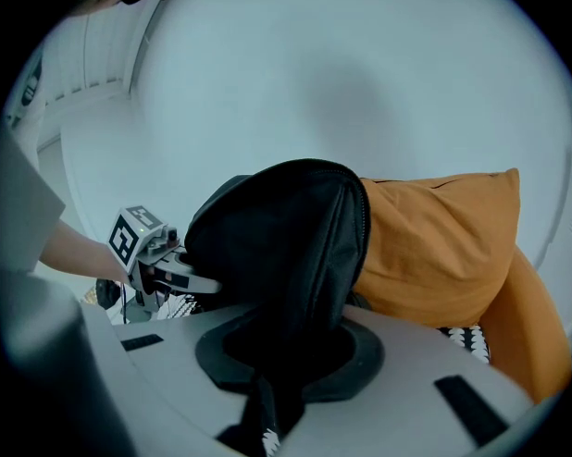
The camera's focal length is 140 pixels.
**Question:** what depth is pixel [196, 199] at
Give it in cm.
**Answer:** Estimated at 84.3 centimetres.

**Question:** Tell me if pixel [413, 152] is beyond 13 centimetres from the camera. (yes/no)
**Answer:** yes

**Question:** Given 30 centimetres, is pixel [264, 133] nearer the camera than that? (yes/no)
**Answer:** no

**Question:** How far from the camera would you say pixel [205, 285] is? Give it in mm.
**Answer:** That's 177 millimetres.

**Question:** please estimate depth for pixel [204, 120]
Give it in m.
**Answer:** 0.613 metres, roughly.

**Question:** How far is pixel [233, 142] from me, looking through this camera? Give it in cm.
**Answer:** Looks like 58.9 centimetres.

